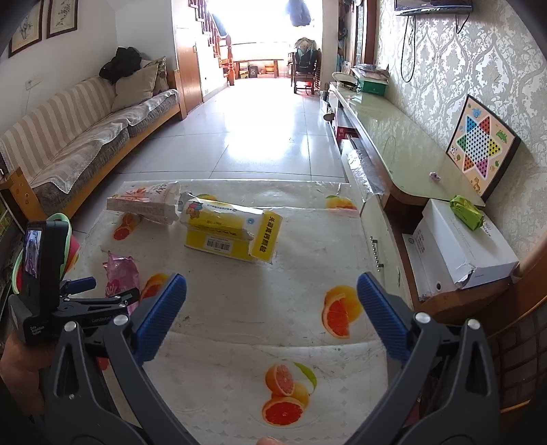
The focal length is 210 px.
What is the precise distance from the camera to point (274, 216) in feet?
0.913

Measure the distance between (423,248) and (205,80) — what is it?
3047mm

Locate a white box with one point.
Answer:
[462,246]

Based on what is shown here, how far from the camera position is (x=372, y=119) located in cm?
82.1

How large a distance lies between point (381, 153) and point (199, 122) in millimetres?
1832

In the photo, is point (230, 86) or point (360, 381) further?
point (230, 86)

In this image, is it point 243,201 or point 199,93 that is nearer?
point 243,201

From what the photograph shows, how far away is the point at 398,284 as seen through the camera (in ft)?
1.480

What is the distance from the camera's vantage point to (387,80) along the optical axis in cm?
115.6

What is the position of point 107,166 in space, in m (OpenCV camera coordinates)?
(-1.081, -0.312, 1.044)

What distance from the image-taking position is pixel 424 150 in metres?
0.634

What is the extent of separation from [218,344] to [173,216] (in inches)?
8.05

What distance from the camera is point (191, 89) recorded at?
2.073 meters

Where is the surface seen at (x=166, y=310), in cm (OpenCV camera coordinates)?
(-4.9, 4.5, 8.1)

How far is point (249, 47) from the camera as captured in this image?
3.347 m

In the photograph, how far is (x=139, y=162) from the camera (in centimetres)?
138.1

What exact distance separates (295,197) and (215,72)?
3293 mm

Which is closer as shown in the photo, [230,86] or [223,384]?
[223,384]
